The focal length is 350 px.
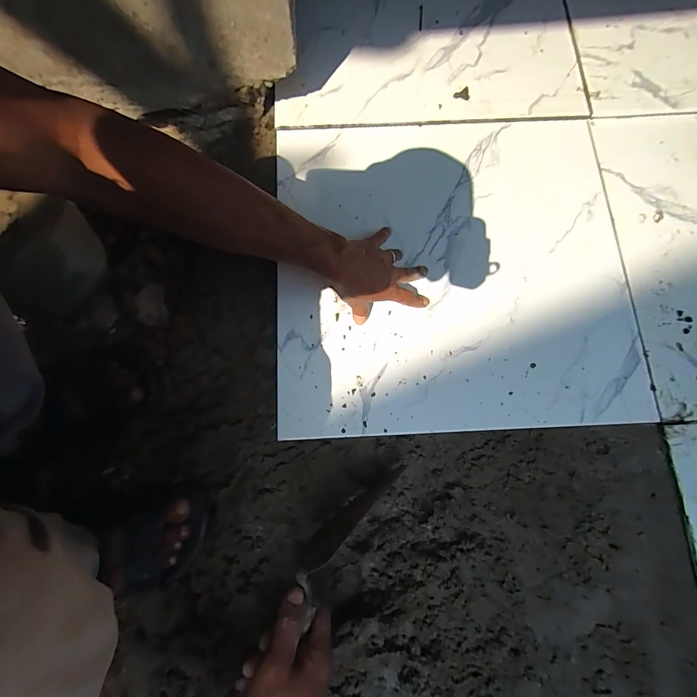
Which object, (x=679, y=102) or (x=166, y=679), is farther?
(x=679, y=102)

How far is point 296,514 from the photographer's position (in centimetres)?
43.6

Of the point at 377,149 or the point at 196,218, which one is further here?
the point at 377,149

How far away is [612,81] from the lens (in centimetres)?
56.7

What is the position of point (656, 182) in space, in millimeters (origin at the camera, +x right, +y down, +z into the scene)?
(466, -251, 531)

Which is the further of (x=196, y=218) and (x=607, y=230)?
(x=607, y=230)

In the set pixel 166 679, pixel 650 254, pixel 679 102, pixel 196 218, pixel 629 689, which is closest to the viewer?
pixel 196 218

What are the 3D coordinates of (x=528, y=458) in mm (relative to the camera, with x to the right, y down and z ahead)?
(232, 142, 452)

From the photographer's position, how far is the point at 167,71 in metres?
0.47

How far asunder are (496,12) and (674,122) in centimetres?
34.8

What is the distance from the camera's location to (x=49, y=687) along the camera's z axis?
0.494ft

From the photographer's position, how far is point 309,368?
470 millimetres

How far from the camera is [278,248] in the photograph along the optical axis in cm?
32.5

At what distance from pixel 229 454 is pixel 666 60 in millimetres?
915

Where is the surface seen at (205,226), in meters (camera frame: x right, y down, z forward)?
(-0.118, -0.100, 0.288)

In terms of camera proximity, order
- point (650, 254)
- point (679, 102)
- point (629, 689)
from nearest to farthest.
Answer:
point (629, 689), point (650, 254), point (679, 102)

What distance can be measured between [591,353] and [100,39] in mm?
734

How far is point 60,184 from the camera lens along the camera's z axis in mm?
231

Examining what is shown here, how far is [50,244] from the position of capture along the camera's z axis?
0.43 metres

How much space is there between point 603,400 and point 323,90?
2.010ft

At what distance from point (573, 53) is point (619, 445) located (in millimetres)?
621

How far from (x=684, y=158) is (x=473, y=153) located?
326mm

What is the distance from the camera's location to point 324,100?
0.55 m
